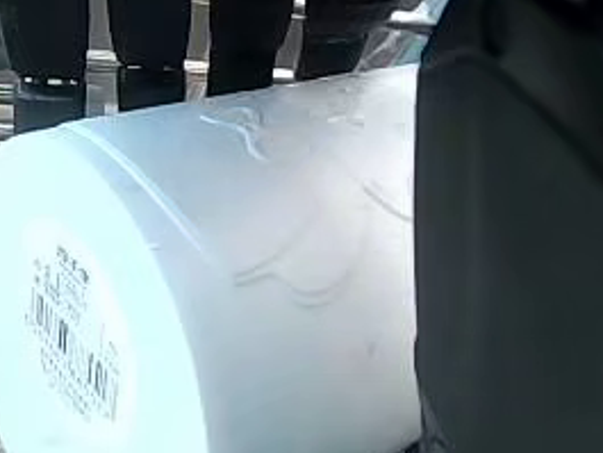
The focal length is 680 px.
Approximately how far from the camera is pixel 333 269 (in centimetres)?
8.4

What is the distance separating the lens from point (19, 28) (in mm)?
105

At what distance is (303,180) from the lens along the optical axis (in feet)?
0.288

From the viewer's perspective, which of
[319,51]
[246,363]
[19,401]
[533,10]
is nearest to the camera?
[533,10]

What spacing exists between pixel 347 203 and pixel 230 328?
25mm

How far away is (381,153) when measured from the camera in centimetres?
9.8

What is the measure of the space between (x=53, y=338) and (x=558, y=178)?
6.8cm

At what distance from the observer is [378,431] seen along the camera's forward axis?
0.093 metres

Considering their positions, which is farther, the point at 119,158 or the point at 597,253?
the point at 119,158

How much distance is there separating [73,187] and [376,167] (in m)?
0.041

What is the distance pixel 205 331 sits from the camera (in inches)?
2.83

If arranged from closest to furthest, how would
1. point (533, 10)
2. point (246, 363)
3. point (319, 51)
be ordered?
point (533, 10)
point (246, 363)
point (319, 51)

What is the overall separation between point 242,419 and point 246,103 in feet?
0.145

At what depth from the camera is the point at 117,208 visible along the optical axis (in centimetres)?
7.5

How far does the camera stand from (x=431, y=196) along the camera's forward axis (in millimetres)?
64

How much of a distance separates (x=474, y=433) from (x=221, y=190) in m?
0.036

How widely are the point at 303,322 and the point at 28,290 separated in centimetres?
4.1

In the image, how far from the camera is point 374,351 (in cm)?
8.9

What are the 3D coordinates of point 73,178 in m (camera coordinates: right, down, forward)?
(-0.028, -0.006, 0.080)

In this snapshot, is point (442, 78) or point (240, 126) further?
point (240, 126)

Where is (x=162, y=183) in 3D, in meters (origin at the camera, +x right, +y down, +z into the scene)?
(-0.016, -0.005, 0.078)

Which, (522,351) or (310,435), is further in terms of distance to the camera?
(310,435)

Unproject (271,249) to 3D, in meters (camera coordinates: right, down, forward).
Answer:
(-0.003, 0.003, 0.080)
